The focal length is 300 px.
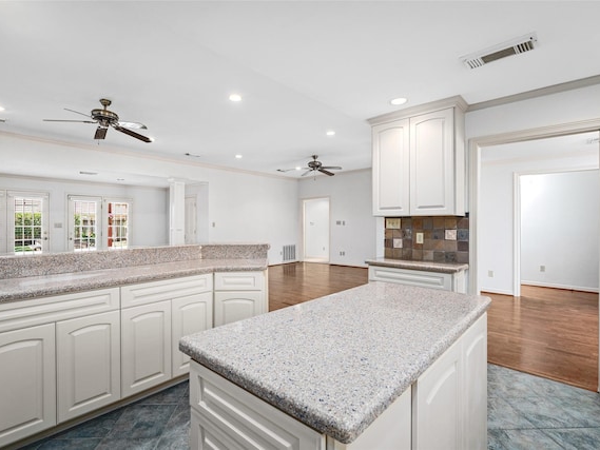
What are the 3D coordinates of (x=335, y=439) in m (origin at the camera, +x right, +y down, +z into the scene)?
(0.07, 0.42, 0.59)

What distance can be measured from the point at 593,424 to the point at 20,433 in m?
3.42

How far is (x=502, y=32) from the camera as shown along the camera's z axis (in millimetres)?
1889

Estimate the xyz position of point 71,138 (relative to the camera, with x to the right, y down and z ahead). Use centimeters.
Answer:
(-356, -134, 460)

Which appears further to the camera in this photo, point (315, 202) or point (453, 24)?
point (315, 202)

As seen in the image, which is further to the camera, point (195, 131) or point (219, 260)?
point (195, 131)

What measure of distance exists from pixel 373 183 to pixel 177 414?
9.01 feet

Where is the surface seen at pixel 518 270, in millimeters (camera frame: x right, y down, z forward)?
(3502, 729, 4920)

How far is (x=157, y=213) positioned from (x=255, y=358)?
9159 mm

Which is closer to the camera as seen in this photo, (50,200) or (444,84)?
(444,84)

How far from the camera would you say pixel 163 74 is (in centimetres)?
261

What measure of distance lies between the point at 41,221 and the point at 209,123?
5.82 meters

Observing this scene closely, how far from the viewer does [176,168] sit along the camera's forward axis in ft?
20.3

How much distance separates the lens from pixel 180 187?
22.2ft

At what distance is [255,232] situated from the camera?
26.0 ft

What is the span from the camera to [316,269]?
7574 millimetres

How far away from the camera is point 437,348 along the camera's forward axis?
3.04ft

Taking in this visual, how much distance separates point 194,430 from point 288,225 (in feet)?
25.9

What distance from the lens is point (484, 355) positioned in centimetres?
147

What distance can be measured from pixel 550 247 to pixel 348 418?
6709mm

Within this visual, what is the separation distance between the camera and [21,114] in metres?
3.53

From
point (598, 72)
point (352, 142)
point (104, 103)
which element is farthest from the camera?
point (352, 142)

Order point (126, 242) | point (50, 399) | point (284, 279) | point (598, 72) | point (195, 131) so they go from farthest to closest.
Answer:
1. point (126, 242)
2. point (284, 279)
3. point (195, 131)
4. point (598, 72)
5. point (50, 399)
